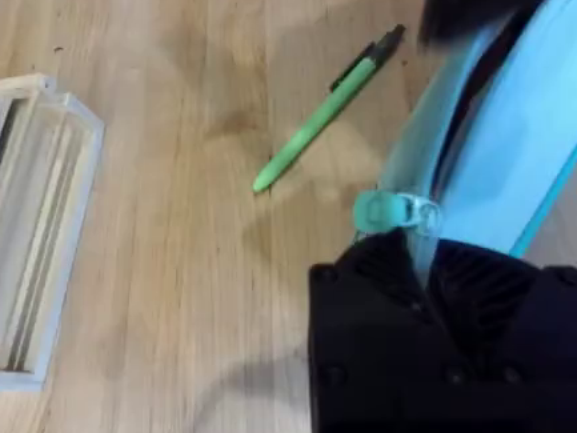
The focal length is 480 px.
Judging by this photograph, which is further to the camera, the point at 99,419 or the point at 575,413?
the point at 99,419

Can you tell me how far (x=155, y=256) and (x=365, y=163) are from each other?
14.6 centimetres

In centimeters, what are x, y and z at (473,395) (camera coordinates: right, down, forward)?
(4.0, 3.9, 10.4)

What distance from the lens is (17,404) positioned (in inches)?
11.76

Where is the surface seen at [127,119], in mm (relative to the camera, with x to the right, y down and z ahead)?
(-118, -71, 357)

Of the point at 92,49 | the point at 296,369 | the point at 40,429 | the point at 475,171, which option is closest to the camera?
the point at 475,171

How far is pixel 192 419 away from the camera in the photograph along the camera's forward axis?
27.1 centimetres

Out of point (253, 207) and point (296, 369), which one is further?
point (253, 207)

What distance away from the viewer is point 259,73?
34.4cm

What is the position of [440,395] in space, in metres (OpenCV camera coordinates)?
(0.033, 0.039, 0.105)

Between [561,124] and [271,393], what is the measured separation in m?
0.195

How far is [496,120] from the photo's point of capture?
0.187 metres

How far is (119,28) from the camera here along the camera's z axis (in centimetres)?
39.3

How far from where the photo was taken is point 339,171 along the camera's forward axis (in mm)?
302

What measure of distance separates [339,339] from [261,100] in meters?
0.235

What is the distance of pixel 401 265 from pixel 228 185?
17.6 centimetres

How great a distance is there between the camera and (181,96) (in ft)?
1.158

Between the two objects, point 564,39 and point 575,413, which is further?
point 564,39

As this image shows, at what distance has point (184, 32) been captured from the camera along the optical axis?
375 millimetres

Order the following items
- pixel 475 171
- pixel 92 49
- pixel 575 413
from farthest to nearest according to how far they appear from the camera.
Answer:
pixel 92 49
pixel 475 171
pixel 575 413

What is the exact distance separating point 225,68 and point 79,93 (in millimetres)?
120

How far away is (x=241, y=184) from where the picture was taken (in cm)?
31.5

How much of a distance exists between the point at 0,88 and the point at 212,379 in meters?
0.226
